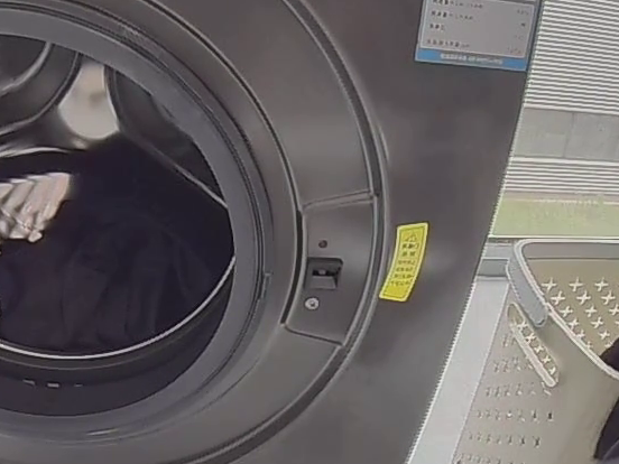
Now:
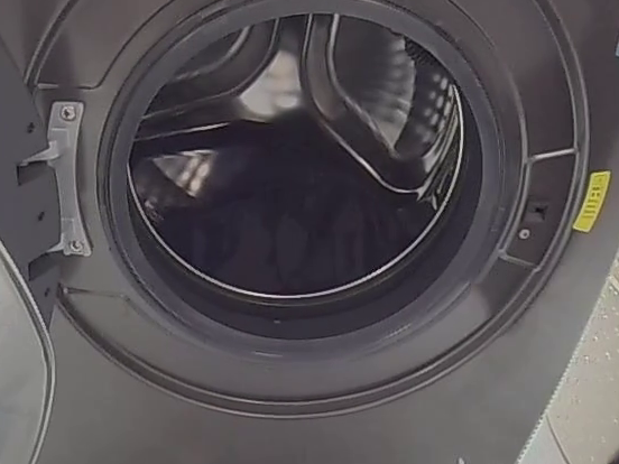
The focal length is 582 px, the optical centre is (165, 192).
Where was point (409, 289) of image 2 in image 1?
[183, 361]
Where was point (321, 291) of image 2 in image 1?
[103, 353]
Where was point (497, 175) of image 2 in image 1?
[261, 228]
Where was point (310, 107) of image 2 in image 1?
[126, 128]
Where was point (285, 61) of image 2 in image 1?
[97, 77]
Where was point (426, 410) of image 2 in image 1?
out of view
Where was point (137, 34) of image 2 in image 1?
out of view
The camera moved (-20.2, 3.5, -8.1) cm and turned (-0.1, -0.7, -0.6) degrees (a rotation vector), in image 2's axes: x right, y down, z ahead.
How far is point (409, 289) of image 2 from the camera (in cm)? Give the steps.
Match in image 1: (183, 361)
Lens distortion: too large to triangulate
Depth by eye ≈ 49.5 cm
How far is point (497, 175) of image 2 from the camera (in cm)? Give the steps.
Match in image 1: (261, 228)
Lens distortion: too large to triangulate
Depth by eye ≈ 41.8 cm
